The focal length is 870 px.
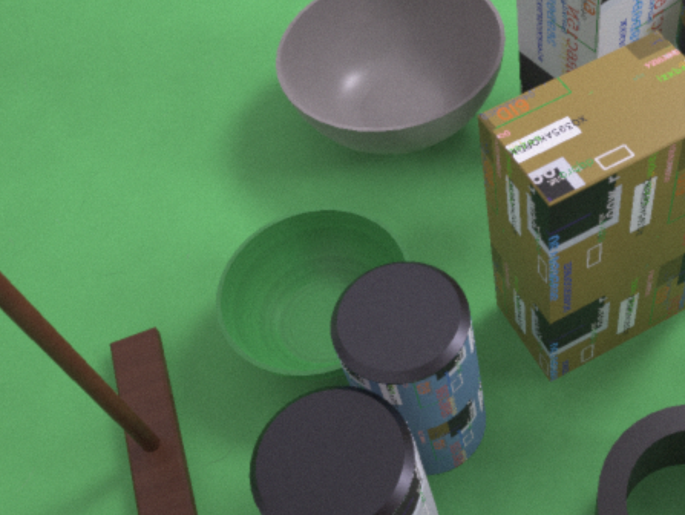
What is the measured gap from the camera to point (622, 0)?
470 mm

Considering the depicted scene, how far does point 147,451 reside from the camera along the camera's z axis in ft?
1.671

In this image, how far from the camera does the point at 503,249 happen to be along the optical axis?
1.507 feet

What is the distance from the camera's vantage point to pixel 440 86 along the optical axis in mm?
643

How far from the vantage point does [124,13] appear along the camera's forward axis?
2.532ft

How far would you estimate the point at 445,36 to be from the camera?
0.645 metres

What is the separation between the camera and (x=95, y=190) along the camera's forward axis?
65.6 centimetres

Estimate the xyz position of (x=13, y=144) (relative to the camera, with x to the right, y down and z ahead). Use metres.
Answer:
(-0.253, -0.087, 0.702)

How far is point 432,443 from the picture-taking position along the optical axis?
0.440m

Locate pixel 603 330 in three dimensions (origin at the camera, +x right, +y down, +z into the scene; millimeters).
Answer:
(146, 41, 474)

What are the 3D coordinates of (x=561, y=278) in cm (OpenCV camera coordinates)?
(10.6, 1.0, 41.1)

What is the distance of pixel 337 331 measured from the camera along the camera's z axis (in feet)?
1.316
